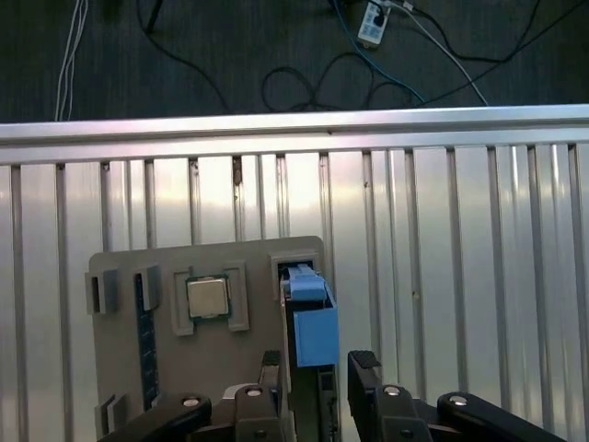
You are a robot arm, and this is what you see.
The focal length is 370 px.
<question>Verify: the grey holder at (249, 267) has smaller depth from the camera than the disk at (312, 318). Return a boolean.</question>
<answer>False</answer>
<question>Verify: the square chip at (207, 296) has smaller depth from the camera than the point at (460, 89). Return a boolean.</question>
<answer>True</answer>
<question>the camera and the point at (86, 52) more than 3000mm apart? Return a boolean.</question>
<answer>False</answer>
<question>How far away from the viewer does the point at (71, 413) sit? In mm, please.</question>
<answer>Roughly 323mm from the viewpoint.</answer>
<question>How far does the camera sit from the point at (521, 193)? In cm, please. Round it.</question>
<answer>The camera is 34cm from the point at (521, 193).</answer>
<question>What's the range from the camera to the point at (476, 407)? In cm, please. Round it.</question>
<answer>It's roughly 11cm from the lens.</answer>
